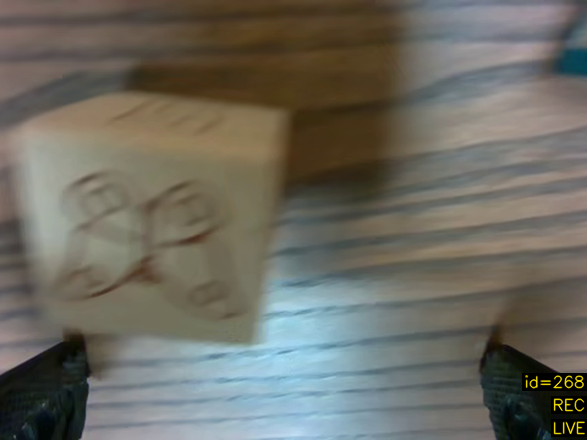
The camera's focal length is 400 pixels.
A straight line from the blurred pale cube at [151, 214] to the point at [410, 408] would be nine centimetres long.
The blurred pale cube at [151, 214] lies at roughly five centimetres from the camera.
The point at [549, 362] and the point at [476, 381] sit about two centimetres from each other.
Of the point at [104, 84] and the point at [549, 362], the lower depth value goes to the point at [104, 84].
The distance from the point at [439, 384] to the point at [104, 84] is ten centimetres.
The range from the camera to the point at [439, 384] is ten centimetres.
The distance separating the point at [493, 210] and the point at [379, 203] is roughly two centimetres.
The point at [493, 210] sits eight centimetres from the camera.
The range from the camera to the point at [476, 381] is ten centimetres.
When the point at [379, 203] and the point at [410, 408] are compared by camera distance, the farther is the point at [410, 408].
